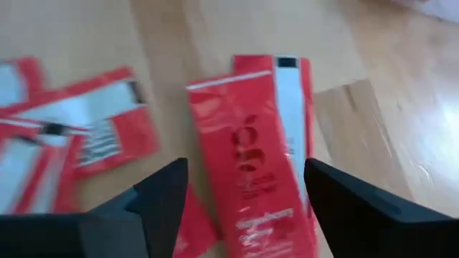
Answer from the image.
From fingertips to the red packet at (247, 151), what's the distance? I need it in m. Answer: 0.021m
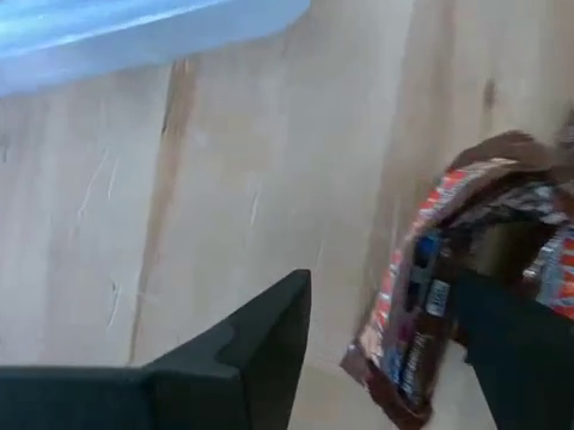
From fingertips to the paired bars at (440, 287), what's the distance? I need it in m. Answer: 0.016m
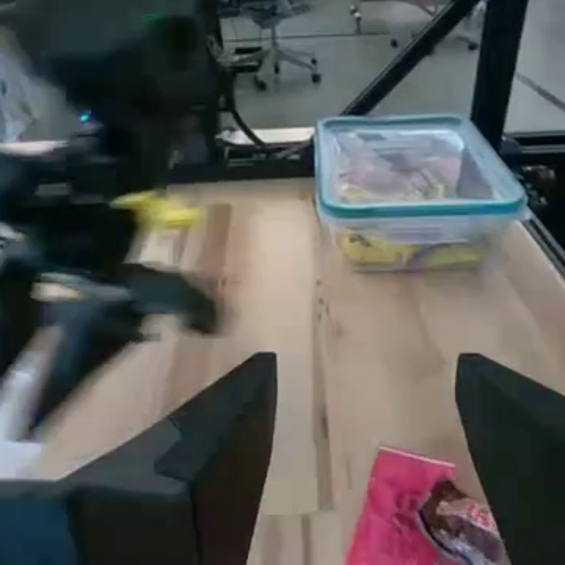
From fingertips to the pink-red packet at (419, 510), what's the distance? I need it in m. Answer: 0.215m
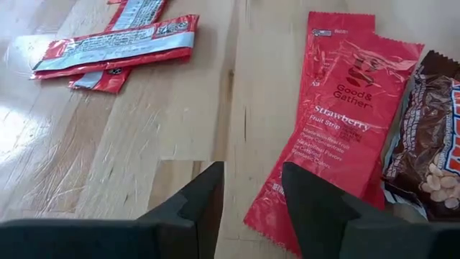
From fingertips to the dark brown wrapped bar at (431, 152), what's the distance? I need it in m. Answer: 0.086m
